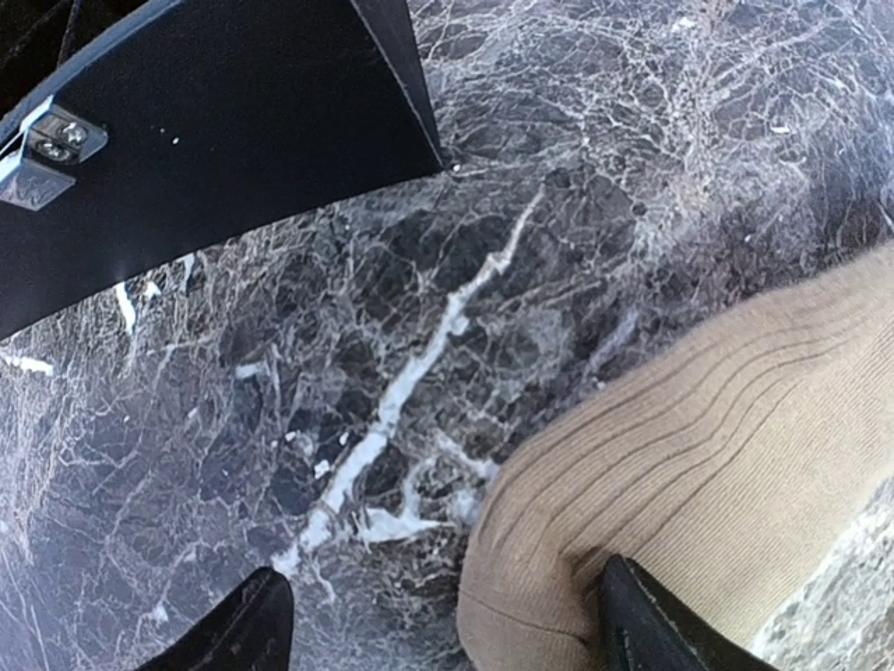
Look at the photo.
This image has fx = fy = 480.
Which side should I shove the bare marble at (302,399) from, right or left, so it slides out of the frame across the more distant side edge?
left
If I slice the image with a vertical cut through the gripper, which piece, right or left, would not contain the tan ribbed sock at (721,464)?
left
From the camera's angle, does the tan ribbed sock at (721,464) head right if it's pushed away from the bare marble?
yes
